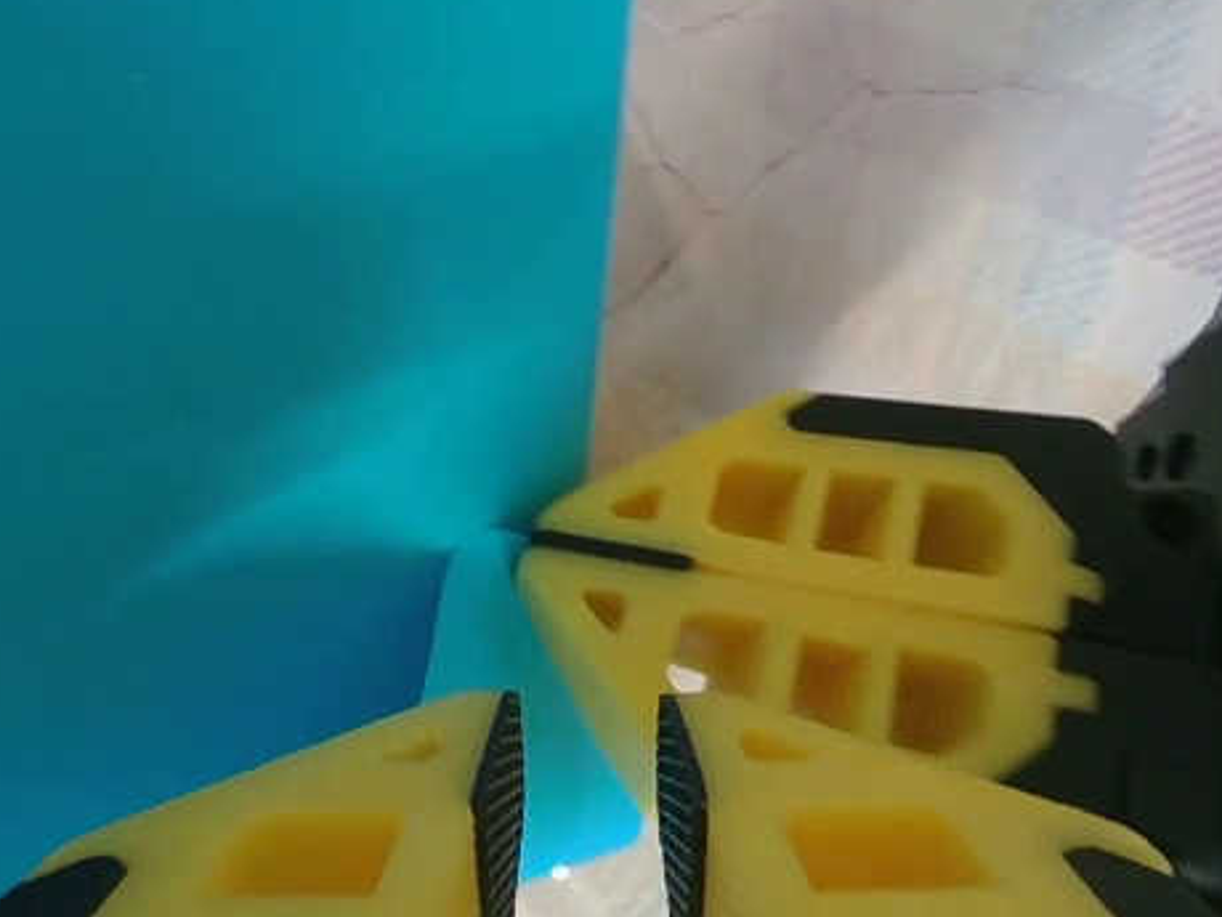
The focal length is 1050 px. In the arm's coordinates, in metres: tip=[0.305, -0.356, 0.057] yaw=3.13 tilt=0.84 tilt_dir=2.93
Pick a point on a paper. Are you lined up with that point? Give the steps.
Paper: pixel (144, 110)
Going straight down, the gripper lands at: (347, 553)
Error right in the picture ~ -0.011 m
Error up in the picture ~ 0.053 m
Picture right, in the arm's axes = (cos(yaw), sin(yaw)) = (cos(3.13), sin(3.13)) = (-1.000, 0.012)
Picture up, in the arm's axes = (-sin(yaw), cos(yaw)) = (-0.012, -1.000)
Move = error right * picture right + error up * picture up = -0.011 * (-1.000, 0.012) + 0.053 * (-0.012, -1.000) = (0.010, -0.053) m
Goal = tip + move = (0.305, -0.356) + (0.010, -0.053) = (0.315, -0.409) m
Distance to move = sqrt(0.010**2 + (-0.053)**2) = 0.054 m
Lined up (within 0.02 m)? 0.054 >= 0.02, so no
